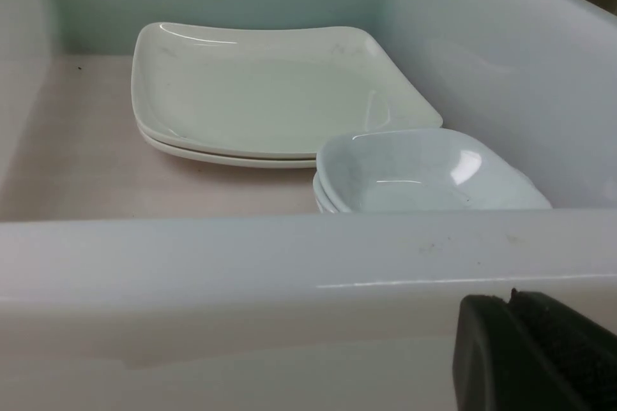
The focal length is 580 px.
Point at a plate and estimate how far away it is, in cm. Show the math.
Pixel: (246, 92)
Opposite edges: (131, 89), (421, 95)
Apparent size = sqrt((421 - 131)**2 + (95 - 89)**2) = 290 px
Physical size ~ 24.2 cm
Depth = focal length * physical size / apparent size = 580 * 24.2 / 290 = 48.4 cm
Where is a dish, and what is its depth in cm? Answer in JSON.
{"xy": [422, 169], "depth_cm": 38.7}
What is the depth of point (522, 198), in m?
0.352
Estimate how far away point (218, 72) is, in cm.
53.1
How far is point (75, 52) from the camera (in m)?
0.560
